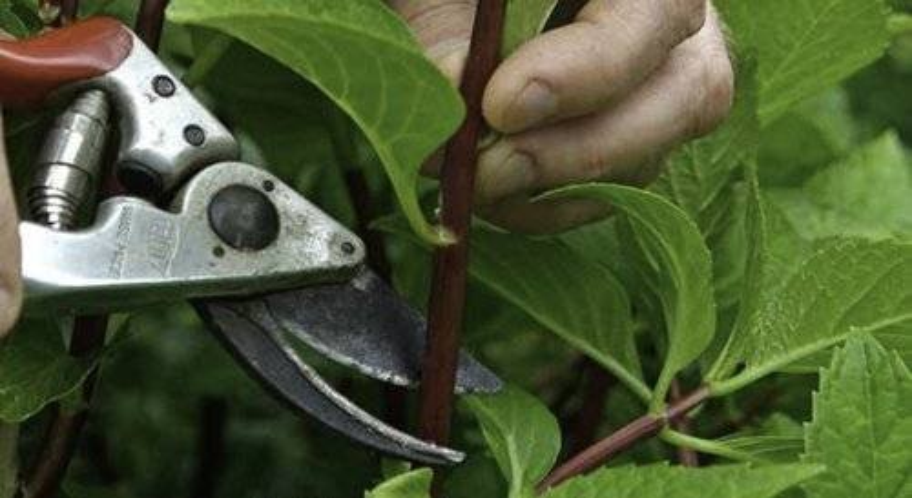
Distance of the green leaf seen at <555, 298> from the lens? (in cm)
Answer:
67.3 cm
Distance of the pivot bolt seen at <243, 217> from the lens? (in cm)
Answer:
63.0 cm
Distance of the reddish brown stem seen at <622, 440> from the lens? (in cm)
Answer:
64.3 cm
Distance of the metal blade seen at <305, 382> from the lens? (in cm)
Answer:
62.7 cm
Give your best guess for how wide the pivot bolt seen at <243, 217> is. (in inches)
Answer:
0.6 in
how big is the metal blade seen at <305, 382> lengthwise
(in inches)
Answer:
2.6 in
